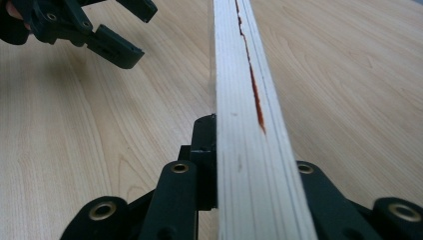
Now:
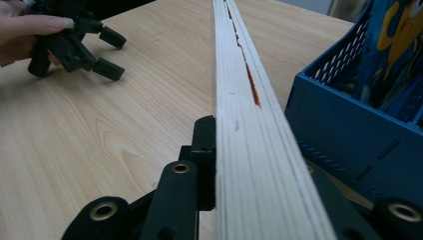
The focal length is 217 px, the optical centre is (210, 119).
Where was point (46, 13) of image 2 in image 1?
out of view
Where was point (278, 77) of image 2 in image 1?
[416, 141]
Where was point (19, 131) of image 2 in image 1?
[13, 151]
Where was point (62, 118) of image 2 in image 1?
[74, 142]
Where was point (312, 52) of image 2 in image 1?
out of view
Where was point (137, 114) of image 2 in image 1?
hidden
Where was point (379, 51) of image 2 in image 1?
out of view
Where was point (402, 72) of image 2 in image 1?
out of view
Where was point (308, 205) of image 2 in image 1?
on the gripper
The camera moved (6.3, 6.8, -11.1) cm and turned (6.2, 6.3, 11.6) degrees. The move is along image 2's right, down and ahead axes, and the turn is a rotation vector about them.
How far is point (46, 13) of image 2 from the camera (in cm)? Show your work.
Match in image 1: out of view, so can't triangulate
Depth by eye ~ 27.1 cm
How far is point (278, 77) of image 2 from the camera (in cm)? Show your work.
Match in image 1: (416, 141)
Lens distortion: small
Without the rotation = (416, 141) rotated by (-6.2, -6.3, -11.6) degrees = (378, 125)
Shift in x = 378 - 278 = 100 px
Pixels from centre = 378 - 210 = 168 px
Depth = (focal length * move right - pixels from centre * move ahead) / shift = (217 * 6.3 - 168 * (-11.1)) / 100 = (1367.1 - (-1864.8)) / 100 = 3231.9 / 100 = 32.3 cm
